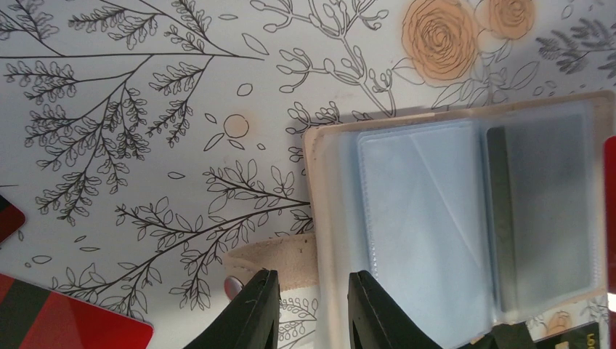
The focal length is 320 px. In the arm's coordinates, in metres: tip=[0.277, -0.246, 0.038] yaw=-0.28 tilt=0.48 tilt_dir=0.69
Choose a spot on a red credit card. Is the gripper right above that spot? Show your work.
Red credit card: pixel (11, 216)
Going straight down, the gripper lands at: (293, 258)
Error right in the picture ~ -0.092 m
Error up in the picture ~ 0.022 m
Picture right, in the arm's axes = (cos(yaw), sin(yaw)) = (cos(-0.28), sin(-0.28)) = (0.961, -0.276)
Picture up, in the arm's axes = (-sin(yaw), cos(yaw)) = (0.276, 0.961)
Move = error right * picture right + error up * picture up = -0.092 * (0.961, -0.276) + 0.022 * (0.276, 0.961) = (-0.082, 0.047) m
Target = tip + move = (0.277, -0.246) + (-0.082, 0.047) = (0.195, -0.199) m
Distance to move = sqrt((-0.082)**2 + 0.047**2) = 0.095 m
Lined up (within 0.02 m)? 0.095 >= 0.02, so no
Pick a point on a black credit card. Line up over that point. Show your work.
Black credit card: pixel (587, 332)
Going straight down, the gripper lands at: (293, 258)
Error right in the picture ~ 0.162 m
Error up in the picture ~ -0.058 m
Picture right, in the arm's axes = (cos(yaw), sin(yaw)) = (cos(-0.28), sin(-0.28)) = (0.961, -0.276)
Picture up, in the arm's axes = (-sin(yaw), cos(yaw)) = (0.276, 0.961)
Move = error right * picture right + error up * picture up = 0.162 * (0.961, -0.276) + (-0.058) * (0.276, 0.961) = (0.140, -0.100) m
Target = tip + move = (0.277, -0.246) + (0.140, -0.100) = (0.417, -0.346) m
Distance to move = sqrt(0.140**2 + (-0.100)**2) = 0.172 m
Already lined up (within 0.02 m)? 0.172 >= 0.02, so no
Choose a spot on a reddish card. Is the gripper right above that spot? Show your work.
Reddish card: pixel (48, 320)
Going straight down, the gripper lands at: (293, 258)
Error right in the picture ~ -0.084 m
Error up in the picture ~ -0.014 m
Picture right, in the arm's axes = (cos(yaw), sin(yaw)) = (cos(-0.28), sin(-0.28)) = (0.961, -0.276)
Picture up, in the arm's axes = (-sin(yaw), cos(yaw)) = (0.276, 0.961)
Move = error right * picture right + error up * picture up = -0.084 * (0.961, -0.276) + (-0.014) * (0.276, 0.961) = (-0.085, 0.010) m
Target = tip + move = (0.277, -0.246) + (-0.085, 0.010) = (0.192, -0.236) m
Distance to move = sqrt((-0.085)**2 + 0.010**2) = 0.086 m
Lined up (within 0.02 m)? 0.086 >= 0.02, so no
